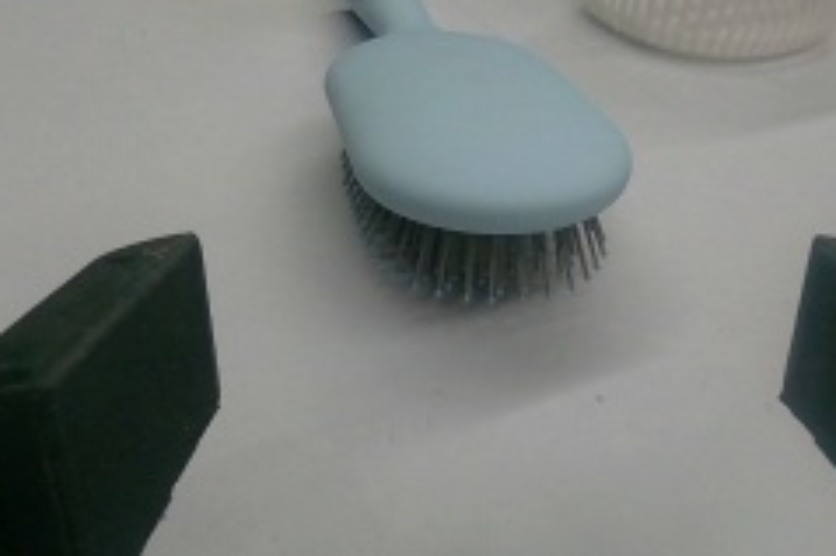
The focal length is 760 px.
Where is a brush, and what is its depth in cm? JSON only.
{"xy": [487, 159], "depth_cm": 17.4}
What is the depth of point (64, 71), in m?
0.27
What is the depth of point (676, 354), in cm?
19.5
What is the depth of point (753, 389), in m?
0.19
